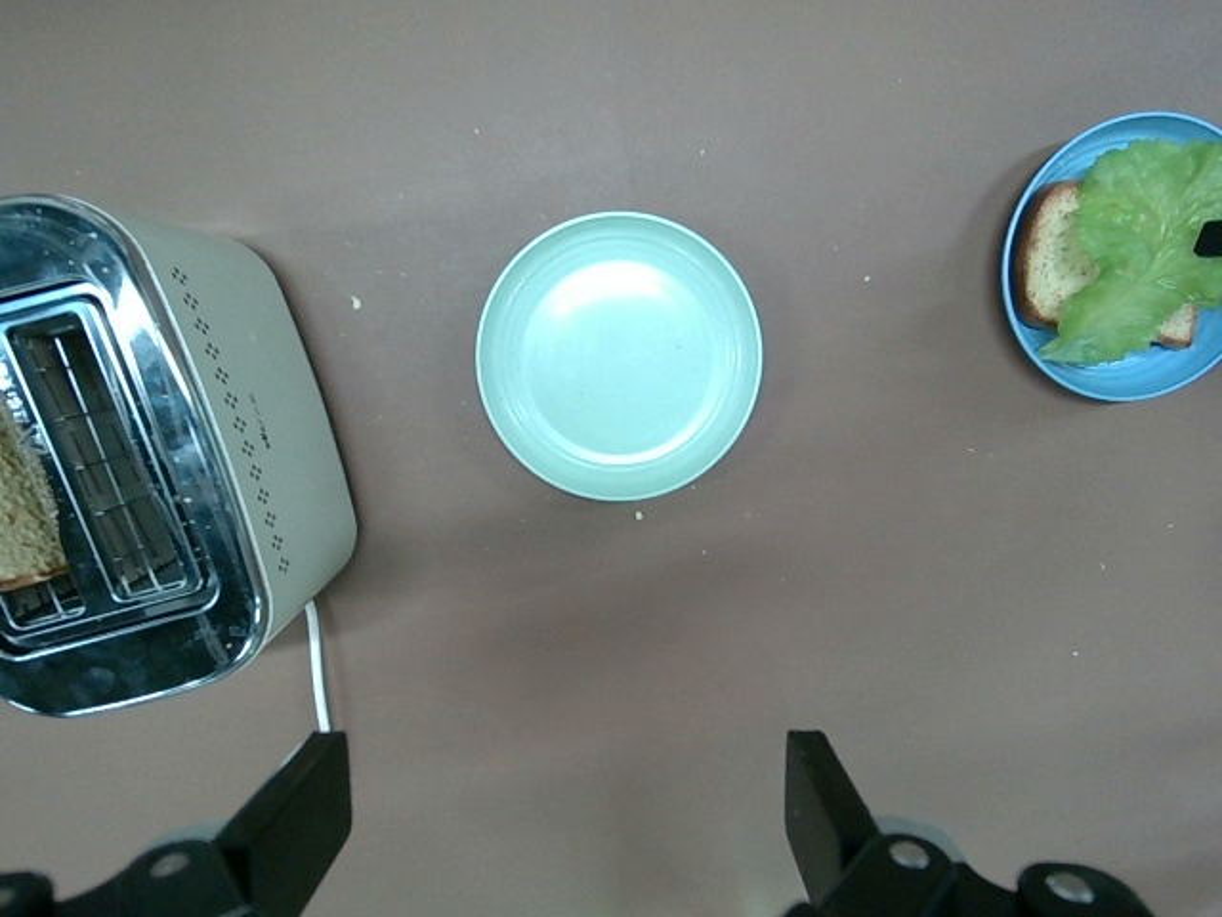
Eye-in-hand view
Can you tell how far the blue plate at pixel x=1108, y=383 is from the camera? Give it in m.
0.542 meters

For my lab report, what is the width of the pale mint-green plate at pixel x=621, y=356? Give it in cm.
20.0 centimeters

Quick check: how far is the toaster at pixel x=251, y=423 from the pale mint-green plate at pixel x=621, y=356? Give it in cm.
24.7 centimeters

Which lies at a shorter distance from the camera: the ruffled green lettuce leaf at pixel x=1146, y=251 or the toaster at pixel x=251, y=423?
The toaster

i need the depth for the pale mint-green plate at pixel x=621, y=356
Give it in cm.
53.1 centimeters

